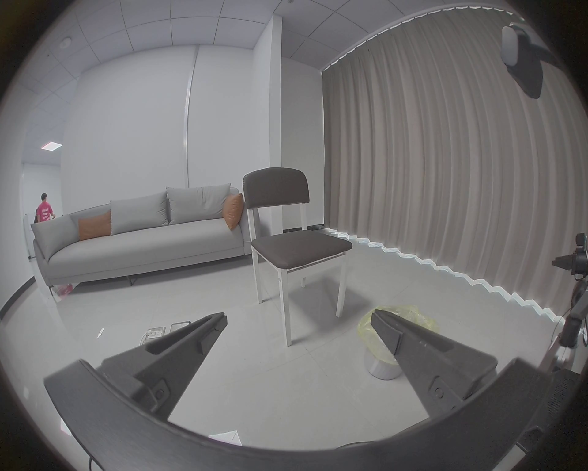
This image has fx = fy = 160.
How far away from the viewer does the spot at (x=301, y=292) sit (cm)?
The camera is 105.9 centimetres from the spot at (x=301, y=292).
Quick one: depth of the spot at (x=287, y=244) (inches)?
It's 27.5 inches away.
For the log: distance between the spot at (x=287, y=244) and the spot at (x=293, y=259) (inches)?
approx 6.2 inches
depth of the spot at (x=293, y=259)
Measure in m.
Estimated at 0.550 metres.
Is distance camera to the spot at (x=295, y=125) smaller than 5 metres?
Yep
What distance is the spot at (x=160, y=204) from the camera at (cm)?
Close to 134.3 centimetres.
